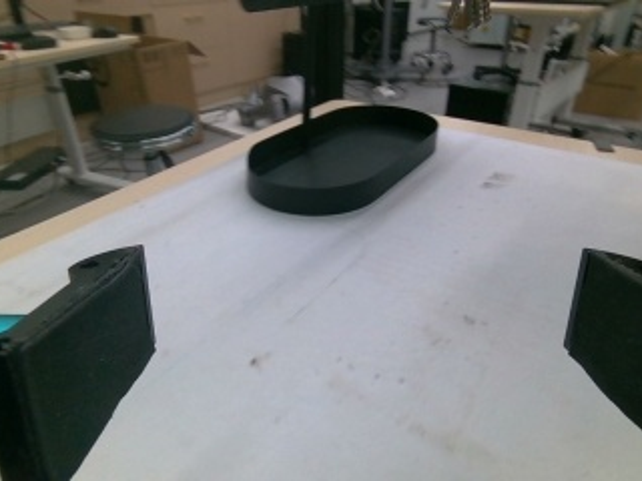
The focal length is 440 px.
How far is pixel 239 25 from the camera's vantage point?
9.420ft

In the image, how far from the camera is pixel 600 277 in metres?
0.085

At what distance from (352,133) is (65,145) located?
5.495ft

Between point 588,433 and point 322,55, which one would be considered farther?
point 322,55

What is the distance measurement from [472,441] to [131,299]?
0.671ft

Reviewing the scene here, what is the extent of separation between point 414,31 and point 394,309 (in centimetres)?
455.2

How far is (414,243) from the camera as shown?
0.384 metres

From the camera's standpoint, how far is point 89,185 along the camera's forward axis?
1.940 meters

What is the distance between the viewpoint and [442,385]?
0.253 m

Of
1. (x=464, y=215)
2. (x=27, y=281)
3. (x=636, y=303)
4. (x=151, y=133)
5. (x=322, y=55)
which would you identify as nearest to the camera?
(x=636, y=303)

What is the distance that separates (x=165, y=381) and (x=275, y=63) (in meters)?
3.315

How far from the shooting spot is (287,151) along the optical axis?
54.6 cm

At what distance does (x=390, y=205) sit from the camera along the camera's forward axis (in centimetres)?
44.4

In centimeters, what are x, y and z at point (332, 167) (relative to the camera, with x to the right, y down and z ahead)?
(1.3, -8.8, 52.4)

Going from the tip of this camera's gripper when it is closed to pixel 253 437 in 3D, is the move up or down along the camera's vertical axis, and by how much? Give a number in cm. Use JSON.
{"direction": "down", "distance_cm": 9.4}

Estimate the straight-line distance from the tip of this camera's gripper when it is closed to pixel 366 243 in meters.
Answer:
0.272

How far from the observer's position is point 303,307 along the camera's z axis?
0.311 m

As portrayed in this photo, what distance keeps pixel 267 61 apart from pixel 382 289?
10.391ft

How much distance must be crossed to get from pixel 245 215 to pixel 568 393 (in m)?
0.299

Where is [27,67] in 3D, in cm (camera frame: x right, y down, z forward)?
(-84.0, -49.7, 122.3)

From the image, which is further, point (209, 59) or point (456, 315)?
point (209, 59)

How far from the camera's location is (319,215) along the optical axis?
0.423 meters

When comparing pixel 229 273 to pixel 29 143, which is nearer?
pixel 229 273

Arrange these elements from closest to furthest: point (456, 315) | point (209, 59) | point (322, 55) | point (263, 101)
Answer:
1. point (456, 315)
2. point (322, 55)
3. point (263, 101)
4. point (209, 59)

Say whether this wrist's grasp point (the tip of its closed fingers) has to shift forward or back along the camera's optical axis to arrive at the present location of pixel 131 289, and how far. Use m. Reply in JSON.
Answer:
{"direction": "back", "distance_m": 0.034}

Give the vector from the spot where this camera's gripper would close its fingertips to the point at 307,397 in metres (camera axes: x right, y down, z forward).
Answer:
(-0.015, 0.081, 0.131)

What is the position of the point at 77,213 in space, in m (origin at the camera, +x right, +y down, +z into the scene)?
(-0.265, -0.030, 0.468)
